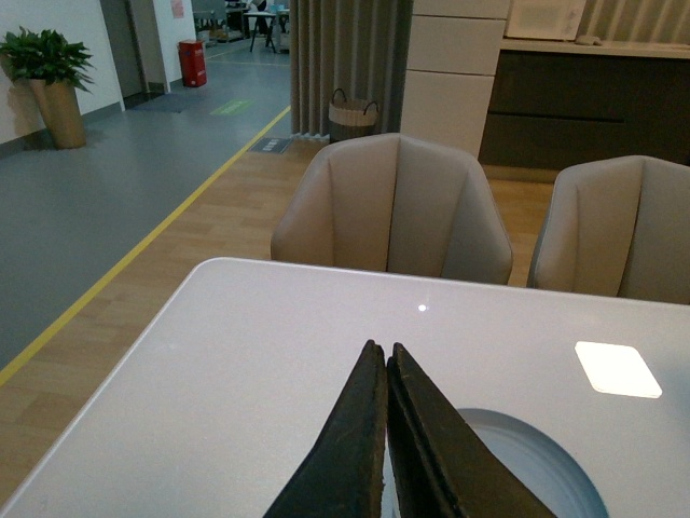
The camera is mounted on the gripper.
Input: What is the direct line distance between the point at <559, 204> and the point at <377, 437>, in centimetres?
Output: I get 87.4 centimetres.
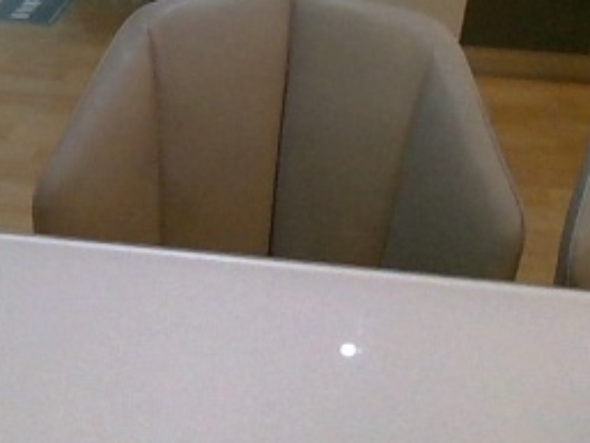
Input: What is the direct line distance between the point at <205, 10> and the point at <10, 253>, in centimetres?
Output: I get 31.7 centimetres.
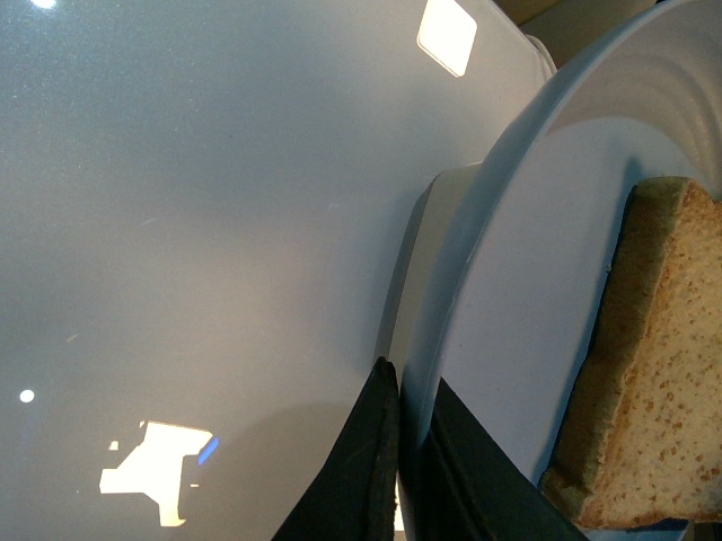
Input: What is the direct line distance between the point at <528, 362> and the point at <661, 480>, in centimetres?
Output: I get 7.0 centimetres.
